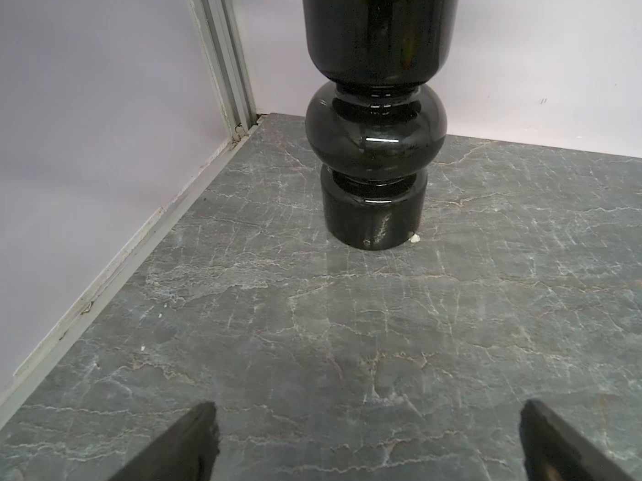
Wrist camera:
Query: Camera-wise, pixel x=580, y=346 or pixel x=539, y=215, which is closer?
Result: pixel x=580, y=346
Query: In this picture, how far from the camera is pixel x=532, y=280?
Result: around 22.7 centimetres
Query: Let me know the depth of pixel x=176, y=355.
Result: around 22.3 centimetres
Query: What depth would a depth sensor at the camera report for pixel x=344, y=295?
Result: around 23.9 centimetres
